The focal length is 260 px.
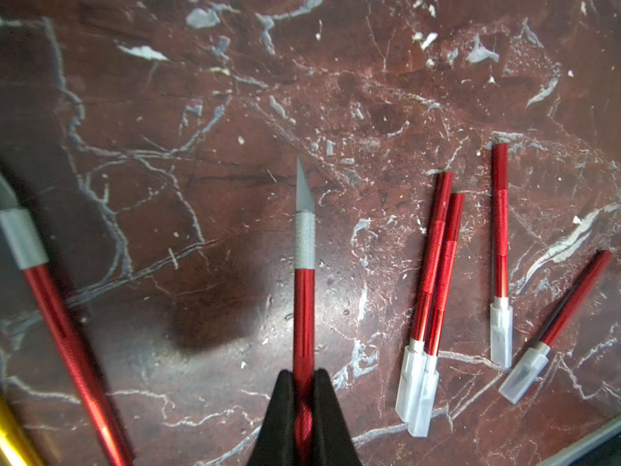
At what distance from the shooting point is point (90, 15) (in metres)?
0.095

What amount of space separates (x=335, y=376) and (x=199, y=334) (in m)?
0.080

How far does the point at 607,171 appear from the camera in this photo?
8.56 inches

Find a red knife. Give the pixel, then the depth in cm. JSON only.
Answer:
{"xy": [303, 306], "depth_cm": 9.1}

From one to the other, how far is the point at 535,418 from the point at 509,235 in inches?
6.19

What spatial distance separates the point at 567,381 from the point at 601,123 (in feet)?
0.663

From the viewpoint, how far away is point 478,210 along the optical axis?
0.571ft

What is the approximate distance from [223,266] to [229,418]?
7.5 centimetres

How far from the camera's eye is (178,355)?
0.393 feet

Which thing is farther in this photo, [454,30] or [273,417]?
[454,30]

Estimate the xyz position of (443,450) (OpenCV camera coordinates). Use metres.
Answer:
(0.095, 0.146, 0.190)

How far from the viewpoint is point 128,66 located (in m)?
0.101

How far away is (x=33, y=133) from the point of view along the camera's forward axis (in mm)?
93

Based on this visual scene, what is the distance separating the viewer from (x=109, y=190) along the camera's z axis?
10.3 centimetres

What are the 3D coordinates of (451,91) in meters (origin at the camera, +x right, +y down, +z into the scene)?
(0.082, -0.078, 0.156)

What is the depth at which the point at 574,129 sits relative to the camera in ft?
0.648

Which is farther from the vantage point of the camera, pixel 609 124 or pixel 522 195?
pixel 609 124

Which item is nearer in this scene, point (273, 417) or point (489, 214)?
point (273, 417)
